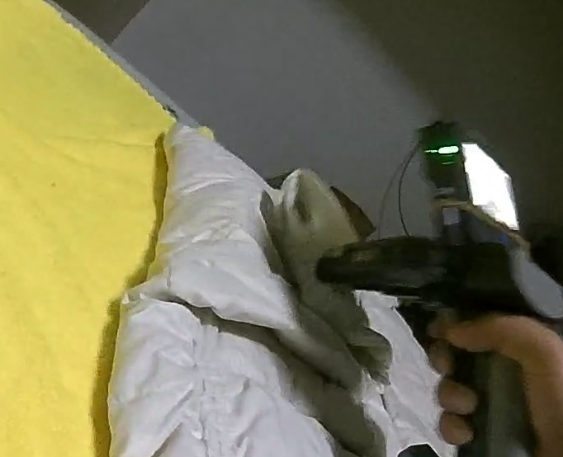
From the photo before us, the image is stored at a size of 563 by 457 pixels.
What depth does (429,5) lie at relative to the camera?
1.832 metres

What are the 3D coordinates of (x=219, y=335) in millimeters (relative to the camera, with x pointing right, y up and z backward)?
(-39, -69, -322)

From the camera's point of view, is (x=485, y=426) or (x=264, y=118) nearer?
(x=485, y=426)

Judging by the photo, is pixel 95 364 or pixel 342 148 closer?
pixel 95 364

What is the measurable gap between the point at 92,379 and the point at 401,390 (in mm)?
461

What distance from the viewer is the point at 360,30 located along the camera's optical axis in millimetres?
1876

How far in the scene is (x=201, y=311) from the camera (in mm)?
324

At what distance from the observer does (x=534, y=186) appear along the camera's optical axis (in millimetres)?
2142

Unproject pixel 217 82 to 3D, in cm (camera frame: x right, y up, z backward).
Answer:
(-23.5, 57.9, -195.3)

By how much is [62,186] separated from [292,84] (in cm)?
170.6

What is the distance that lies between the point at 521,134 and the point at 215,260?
2.074 metres

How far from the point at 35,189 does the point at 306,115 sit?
5.789ft

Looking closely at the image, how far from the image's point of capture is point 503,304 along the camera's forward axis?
267 millimetres

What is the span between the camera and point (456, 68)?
76.24 inches

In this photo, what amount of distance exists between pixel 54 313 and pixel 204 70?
5.928 ft

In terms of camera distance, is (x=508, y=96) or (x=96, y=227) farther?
(x=508, y=96)

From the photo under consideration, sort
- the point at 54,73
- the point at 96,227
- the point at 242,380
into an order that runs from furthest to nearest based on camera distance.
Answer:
1. the point at 54,73
2. the point at 96,227
3. the point at 242,380

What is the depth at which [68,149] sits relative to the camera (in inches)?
15.87

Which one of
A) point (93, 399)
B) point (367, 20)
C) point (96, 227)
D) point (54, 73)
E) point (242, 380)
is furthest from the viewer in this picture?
point (367, 20)

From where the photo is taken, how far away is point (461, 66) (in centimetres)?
193.3

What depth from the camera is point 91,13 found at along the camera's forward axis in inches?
43.98

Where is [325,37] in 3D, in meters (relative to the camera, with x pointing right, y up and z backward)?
(0.193, 0.741, -1.887)

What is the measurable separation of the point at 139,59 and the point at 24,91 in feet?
5.313
